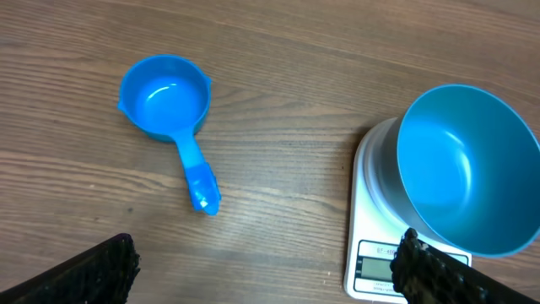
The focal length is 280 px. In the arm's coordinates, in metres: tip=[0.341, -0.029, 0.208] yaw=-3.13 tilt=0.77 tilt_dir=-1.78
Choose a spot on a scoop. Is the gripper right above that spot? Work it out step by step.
Scoop: pixel (164, 91)
Where the gripper would land: (228, 238)
Gap right in the picture ≈ -0.083 m
Gap up in the picture ≈ 0.164 m
Picture right, in the arm's axes = (cos(yaw), sin(yaw)) = (cos(-3.13), sin(-3.13)) = (-1.000, -0.012)
Picture up, in the arm's axes = (-sin(yaw), cos(yaw)) = (0.012, -1.000)
Move = gap right * picture right + gap up * picture up = -0.083 * (-1.000, -0.012) + 0.164 * (0.012, -1.000) = (0.085, -0.163) m
Goal = tip + move = (0.341, -0.029) + (0.085, -0.163) = (0.426, -0.192) m
Length of the move = sqrt(0.085^2 + (-0.163)^2) = 0.184 m
Lined up (within 0.02 m)? 0.184 >= 0.02, so no
